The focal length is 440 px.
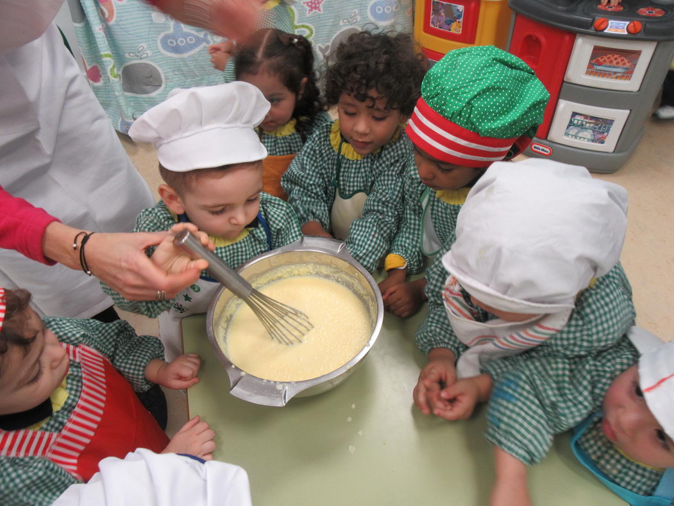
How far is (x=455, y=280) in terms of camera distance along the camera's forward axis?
2.50ft

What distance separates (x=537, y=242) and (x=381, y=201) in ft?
1.95

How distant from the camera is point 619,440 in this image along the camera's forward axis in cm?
61

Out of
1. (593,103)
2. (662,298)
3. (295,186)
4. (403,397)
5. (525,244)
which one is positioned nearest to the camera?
(525,244)

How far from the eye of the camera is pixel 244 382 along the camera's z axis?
668 millimetres

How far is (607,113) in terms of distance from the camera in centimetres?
183

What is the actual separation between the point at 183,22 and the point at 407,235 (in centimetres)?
70

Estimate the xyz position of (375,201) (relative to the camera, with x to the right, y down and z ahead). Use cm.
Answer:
(10, -13, 112)

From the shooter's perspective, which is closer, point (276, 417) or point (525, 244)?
point (525, 244)

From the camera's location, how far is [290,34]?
135 centimetres

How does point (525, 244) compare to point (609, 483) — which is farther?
point (609, 483)

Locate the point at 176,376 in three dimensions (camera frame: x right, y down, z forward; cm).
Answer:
(-30, 23, 83)

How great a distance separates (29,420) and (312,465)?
460 millimetres

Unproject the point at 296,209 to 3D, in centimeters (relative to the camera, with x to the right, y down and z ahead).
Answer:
(-11, -12, 120)

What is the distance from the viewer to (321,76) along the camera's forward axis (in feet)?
4.37

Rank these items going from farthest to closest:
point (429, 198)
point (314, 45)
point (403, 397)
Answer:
point (314, 45) > point (429, 198) > point (403, 397)

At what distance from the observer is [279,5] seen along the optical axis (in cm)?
186

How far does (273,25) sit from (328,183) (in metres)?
0.65

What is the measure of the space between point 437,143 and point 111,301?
0.96 m

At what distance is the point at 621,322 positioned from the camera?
66cm

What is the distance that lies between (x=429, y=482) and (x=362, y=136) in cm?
77

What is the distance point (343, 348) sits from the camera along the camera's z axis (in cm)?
82
